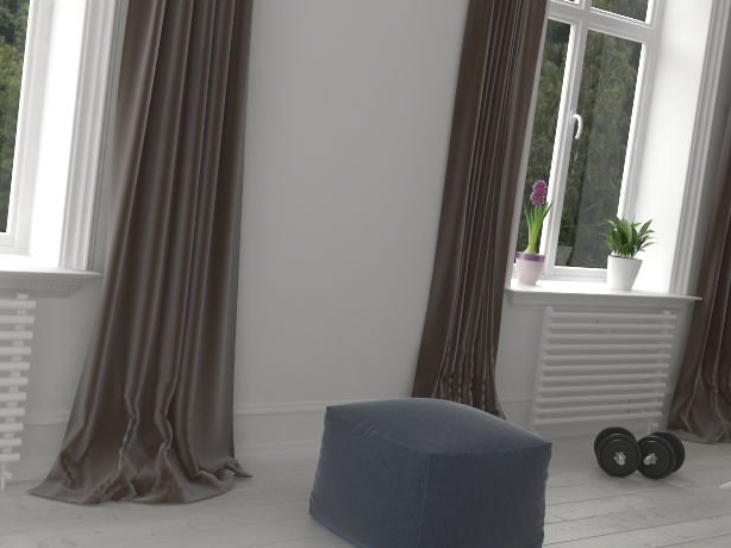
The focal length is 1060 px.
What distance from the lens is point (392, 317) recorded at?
4.19 m

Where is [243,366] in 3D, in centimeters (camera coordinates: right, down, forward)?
(-44, 33, 380)

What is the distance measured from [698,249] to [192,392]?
2.96 m

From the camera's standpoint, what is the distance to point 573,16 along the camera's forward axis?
16.4 feet

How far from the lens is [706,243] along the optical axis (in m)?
5.25

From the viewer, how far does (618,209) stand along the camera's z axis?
5.46 m

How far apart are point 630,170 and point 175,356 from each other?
295cm

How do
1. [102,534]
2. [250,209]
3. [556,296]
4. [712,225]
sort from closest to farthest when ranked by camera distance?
[102,534], [250,209], [556,296], [712,225]

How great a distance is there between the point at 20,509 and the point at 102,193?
100 cm

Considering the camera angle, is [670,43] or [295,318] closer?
[295,318]

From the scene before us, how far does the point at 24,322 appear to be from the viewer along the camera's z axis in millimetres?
3172

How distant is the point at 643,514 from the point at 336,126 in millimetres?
1797

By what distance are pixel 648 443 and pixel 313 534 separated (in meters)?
1.74

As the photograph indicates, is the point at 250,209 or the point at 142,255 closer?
the point at 142,255

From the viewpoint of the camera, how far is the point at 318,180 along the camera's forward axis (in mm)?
3872

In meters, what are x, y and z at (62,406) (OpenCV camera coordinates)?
(-0.98, 0.43, 3.41)

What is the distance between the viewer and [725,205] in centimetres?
523

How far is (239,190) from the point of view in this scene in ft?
11.9

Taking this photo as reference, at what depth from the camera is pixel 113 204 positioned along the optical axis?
3288mm

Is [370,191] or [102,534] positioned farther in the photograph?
[370,191]

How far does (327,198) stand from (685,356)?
233cm

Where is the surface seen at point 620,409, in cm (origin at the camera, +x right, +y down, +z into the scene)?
(119, 63, 498)

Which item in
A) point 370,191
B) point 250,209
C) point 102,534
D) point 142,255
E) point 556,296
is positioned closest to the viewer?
point 102,534
